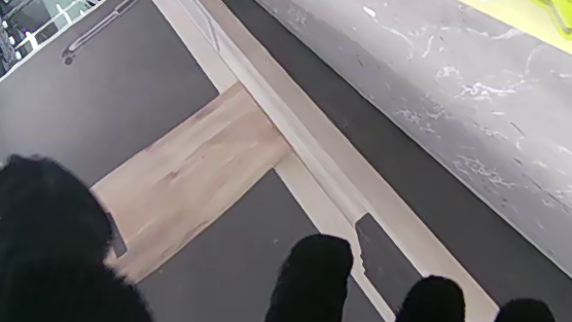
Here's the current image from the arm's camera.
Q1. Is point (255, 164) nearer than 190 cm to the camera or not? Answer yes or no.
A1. yes

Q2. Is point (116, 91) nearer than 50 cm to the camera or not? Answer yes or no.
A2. no

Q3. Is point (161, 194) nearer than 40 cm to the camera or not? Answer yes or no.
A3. no

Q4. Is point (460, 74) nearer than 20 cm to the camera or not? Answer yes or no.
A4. no

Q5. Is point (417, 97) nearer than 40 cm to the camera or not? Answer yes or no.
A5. no

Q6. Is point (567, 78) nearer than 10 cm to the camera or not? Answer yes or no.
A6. no

